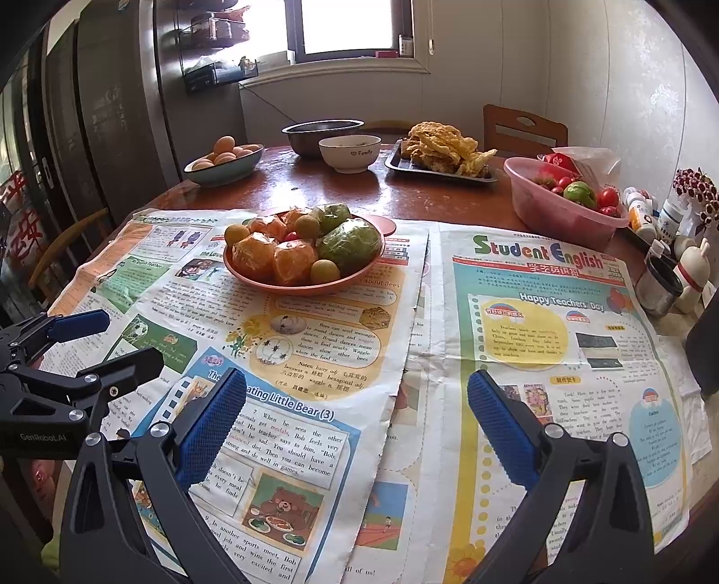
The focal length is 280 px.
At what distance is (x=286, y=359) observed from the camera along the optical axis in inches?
7.40

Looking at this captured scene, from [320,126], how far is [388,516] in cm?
75.2

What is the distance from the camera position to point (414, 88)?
0.972 meters

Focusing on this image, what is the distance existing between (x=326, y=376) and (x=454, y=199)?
0.327 meters

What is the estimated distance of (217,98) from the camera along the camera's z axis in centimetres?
83.7

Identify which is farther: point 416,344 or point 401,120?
point 401,120

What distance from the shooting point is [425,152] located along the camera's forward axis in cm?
45.2

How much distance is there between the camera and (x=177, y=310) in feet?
0.744

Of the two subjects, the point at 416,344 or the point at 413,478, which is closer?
the point at 413,478

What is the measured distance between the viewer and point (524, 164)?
0.347 meters

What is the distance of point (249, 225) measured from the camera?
0.847 ft

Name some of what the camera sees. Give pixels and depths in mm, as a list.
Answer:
- white bowl (349, 153): 417 mm
- orange plate (364, 270): 213 mm

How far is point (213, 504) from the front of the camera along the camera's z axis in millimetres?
109

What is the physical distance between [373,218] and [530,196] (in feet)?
0.669

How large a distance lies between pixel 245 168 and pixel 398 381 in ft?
1.649

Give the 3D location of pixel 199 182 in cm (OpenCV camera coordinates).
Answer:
(-31.7, -23.1, 45.9)

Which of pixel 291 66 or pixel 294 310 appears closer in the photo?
pixel 294 310

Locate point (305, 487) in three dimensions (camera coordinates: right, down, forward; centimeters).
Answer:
(-2.8, 10.4, 12.2)
